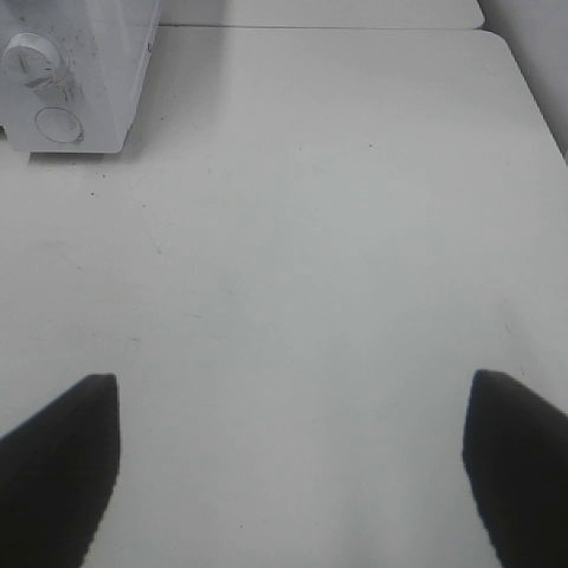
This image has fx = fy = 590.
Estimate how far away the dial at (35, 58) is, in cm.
45.1
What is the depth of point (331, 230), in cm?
48.4
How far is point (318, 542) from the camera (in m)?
0.330
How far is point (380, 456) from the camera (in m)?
0.362
